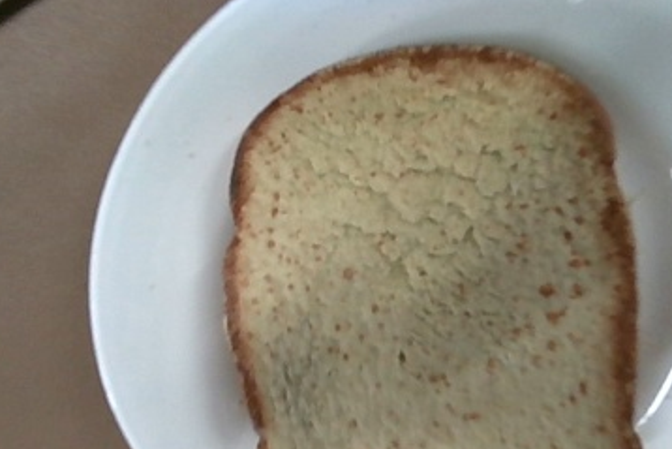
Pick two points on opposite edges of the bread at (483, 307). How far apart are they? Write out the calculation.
Physical span ≈ 11.1 cm
Edges: (227, 323), (634, 298)
Span in the image = √((634 - 227)² + (323 - 298)²) = 408 px
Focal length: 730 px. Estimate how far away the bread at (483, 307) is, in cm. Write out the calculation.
Distance from the camera = focal length × physical span / span in the image = 730 × 11.1 / 408 = 19.9 cm
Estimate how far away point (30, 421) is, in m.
0.247
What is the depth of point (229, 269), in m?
0.200
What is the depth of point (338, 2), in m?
0.187
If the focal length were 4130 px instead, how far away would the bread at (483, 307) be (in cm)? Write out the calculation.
Distance from the camera = focal length × physical span / span in the image = 4130 × 11.1 / 408 = 112.4 cm
